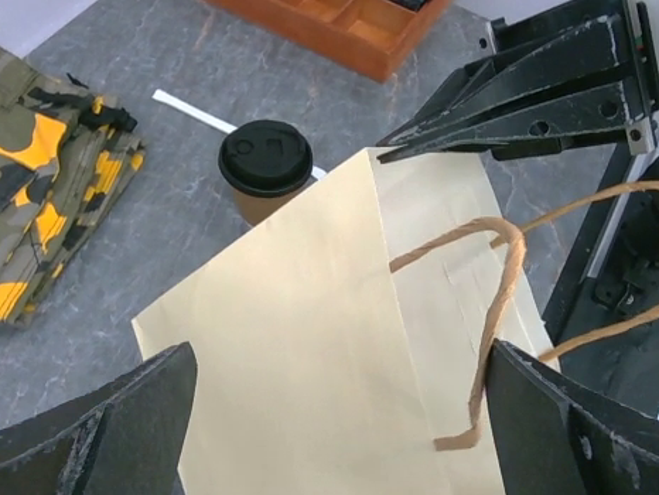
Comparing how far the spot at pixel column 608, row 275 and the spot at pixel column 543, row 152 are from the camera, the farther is the spot at pixel column 608, row 275.
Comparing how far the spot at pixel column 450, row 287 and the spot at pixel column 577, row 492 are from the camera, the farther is the spot at pixel column 450, row 287.
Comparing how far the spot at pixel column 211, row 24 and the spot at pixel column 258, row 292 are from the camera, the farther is the spot at pixel column 211, row 24.
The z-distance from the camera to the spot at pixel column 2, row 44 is 700 millimeters.
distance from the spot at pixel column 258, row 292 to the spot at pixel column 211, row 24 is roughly 592 millimeters
